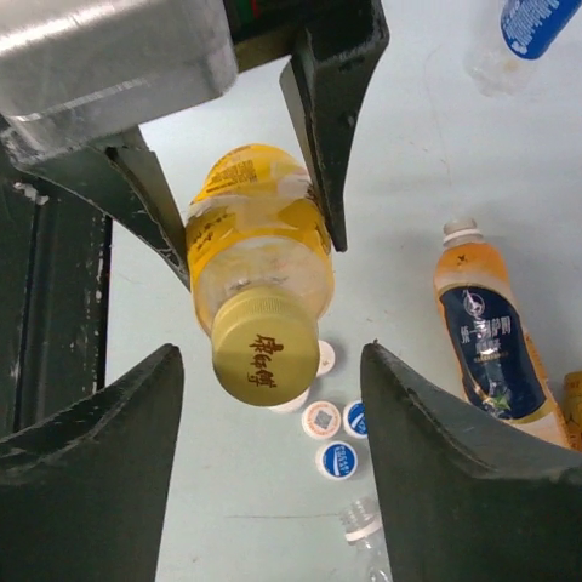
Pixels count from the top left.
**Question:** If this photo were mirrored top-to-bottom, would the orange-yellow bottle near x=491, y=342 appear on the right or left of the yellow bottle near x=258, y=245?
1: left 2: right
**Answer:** 2

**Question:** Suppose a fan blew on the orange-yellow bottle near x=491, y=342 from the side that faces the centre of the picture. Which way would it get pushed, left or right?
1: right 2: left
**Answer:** 1

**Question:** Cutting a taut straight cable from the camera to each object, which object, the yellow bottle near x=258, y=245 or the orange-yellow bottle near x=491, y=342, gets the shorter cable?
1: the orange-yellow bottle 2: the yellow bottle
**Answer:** 2

